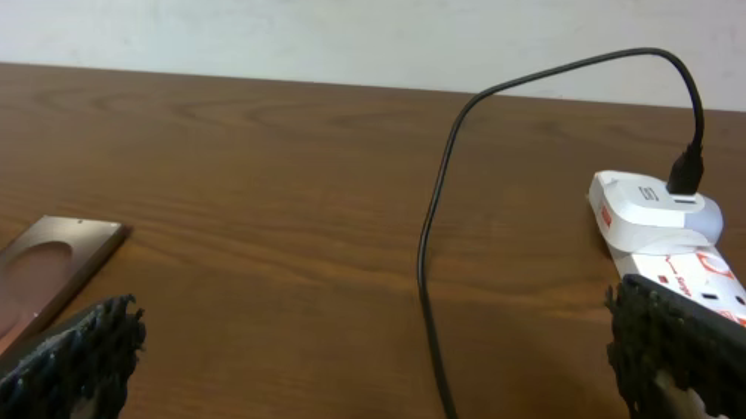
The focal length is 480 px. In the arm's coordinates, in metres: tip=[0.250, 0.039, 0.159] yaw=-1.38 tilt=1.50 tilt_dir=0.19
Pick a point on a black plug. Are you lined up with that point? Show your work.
Black plug: at (684, 178)
Going straight down, the gripper lands: below the image
Error right in the image: about 0.214 m
Error up in the image: about 0.202 m
Image right, in the arm's axes = (cos(yaw), sin(yaw)) = (cos(-1.38), sin(-1.38)) = (0.190, -0.982)
Image up, in the arm's axes = (-sin(yaw), cos(yaw)) = (0.982, 0.190)
Move = error right * image right + error up * image up = 0.214 * (0.190, -0.982) + 0.202 * (0.982, 0.190) = (0.239, -0.172) m
Target = tip + move = (0.250, 0.039) + (0.239, -0.172) = (0.489, -0.133) m
Length of the move = sqrt(0.239^2 + (-0.172)^2) = 0.294 m
Lined up (within 0.02 m)? 0.294 >= 0.02, so no
